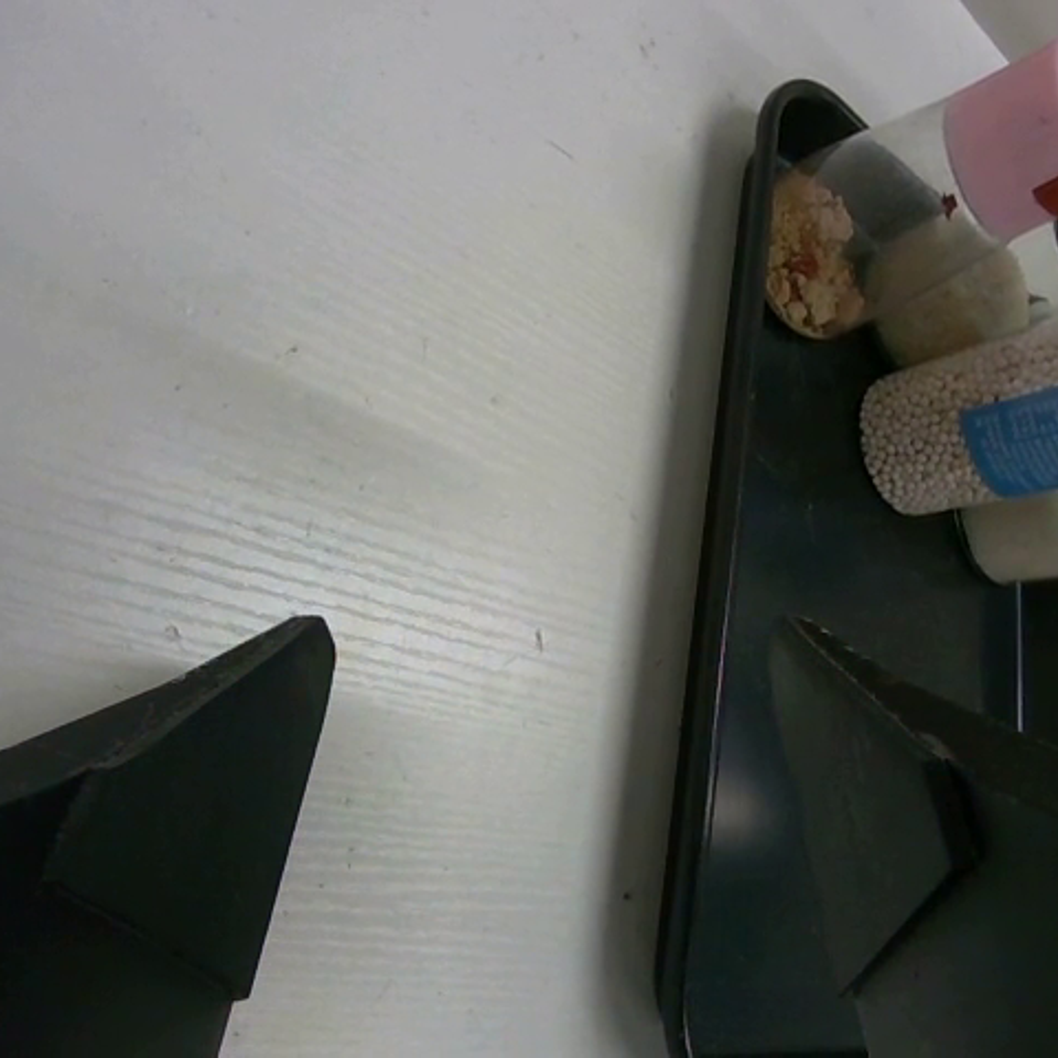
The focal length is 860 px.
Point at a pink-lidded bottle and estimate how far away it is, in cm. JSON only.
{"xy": [900, 208], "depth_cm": 27.3}
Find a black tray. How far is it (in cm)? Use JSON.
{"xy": [801, 541], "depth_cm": 30.3}
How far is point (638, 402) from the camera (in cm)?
26.4
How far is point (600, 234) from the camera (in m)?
0.265
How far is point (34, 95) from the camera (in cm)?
17.0
